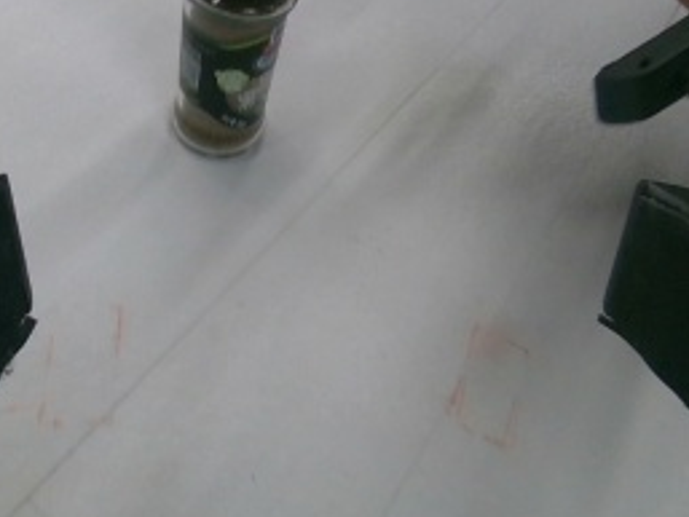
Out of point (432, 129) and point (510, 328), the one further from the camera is point (432, 129).
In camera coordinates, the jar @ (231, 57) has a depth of 7.9 inches.
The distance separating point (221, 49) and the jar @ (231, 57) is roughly 0.2 inches.
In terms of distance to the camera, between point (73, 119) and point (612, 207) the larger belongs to point (612, 207).
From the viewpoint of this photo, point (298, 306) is 8.9 inches away.
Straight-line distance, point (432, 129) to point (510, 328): 4.2 inches.
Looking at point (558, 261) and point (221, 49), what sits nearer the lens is point (221, 49).
